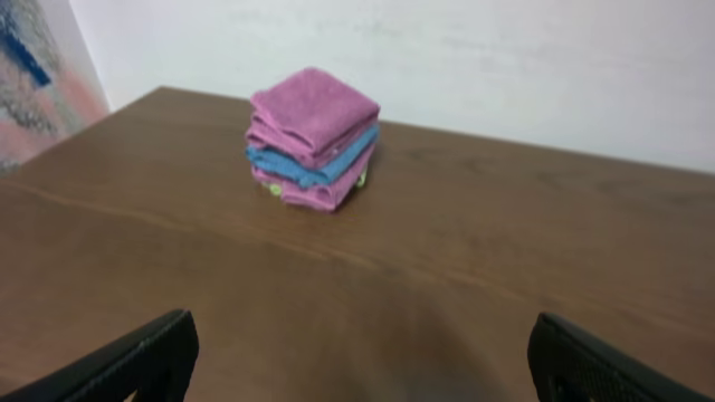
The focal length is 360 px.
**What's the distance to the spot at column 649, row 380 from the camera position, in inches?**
2.4 inches

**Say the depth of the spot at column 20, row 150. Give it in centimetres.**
69.9 centimetres

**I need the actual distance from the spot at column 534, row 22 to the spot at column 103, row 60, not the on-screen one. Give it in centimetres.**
84.1 centimetres

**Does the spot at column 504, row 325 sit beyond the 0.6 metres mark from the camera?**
no

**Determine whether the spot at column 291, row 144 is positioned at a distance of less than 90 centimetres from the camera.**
yes

